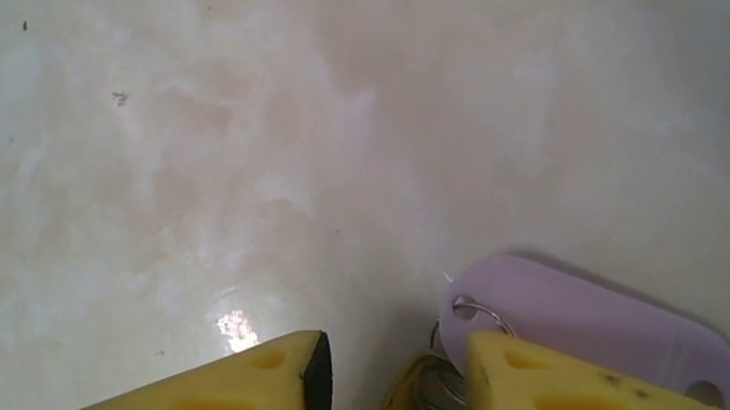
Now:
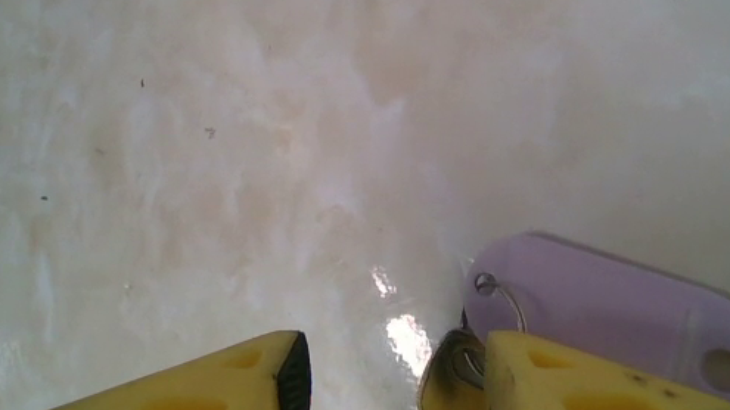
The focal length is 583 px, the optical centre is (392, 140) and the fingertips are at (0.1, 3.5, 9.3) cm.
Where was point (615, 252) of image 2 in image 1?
[601, 276]
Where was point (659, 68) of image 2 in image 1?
[650, 95]
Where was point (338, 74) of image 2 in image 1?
[295, 52]
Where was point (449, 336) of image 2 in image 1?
[419, 361]
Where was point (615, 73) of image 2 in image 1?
[607, 93]
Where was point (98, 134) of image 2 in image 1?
out of view
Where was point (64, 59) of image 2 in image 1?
out of view
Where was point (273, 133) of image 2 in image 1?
[207, 108]
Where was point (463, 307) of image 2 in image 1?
[435, 327]
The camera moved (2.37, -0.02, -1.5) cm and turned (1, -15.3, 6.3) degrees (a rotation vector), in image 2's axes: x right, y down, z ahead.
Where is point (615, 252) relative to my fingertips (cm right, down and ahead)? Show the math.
Same point in image 1: (601, 276)
Lens distortion: small
With the camera's turn undone = (601, 276) rotated by (-1, 15.3, -6.3) degrees = (819, 272)
Parallax in x = 819 - 615 = 204 px
Pixels from centre = 819 - 392 = 427 px
Depth = (focal length * move right - pixels from centre * move ahead) / parallax = (583 * 2.37 - 427 * (-1.5)) / 204 = (1381.71 - (-640.5)) / 204 = 2022.21 / 204 = 9.9 cm
Right of the camera = (x - centre x) * depth / focal length = (615 - 392) * 9.9 / 583 = 3.8 cm
Down from the camera = (y - centre y) * depth / focal length = (252 - 140) * 9.9 / 583 = 1.9 cm
Offset = (right, down, depth) - fingertips = (3.8, 1.9, 9.9) - (0.1, 3.5, 9.3) = (3.7, -1.6, 0.6) cm
Between the fingers? maybe
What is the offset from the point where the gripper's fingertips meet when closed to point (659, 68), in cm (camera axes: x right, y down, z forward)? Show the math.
Same point in image 1: (650, 95)
Lens distortion: small
With the camera's turn undone = (650, 95) rotated by (-1, 15.3, -6.3) degrees = (858, 56)
Parallax in x = 858 - 659 = 199 px
Pixels from centre = 858 - 392 = 466 px
Depth = (focal length * move right - pixels from centre * move ahead) / parallax = (583 * 2.37 - 466 * (-1.5)) / 199 = (1381.71 - (-699)) / 199 = 2080.71 / 199 = 10.5 cm
Right of the camera = (x - centre x) * depth / focal length = (659 - 392) * 10.5 / 583 = 4.8 cm
Down from the camera = (y - centre y) * depth / focal length = (68 - 140) * 10.5 / 583 = -1.3 cm
Offset = (right, down, depth) - fingertips = (4.8, -1.3, 10.5) - (0.1, 3.5, 9.3) = (4.7, -4.8, 1.2) cm
Between the fingers? no
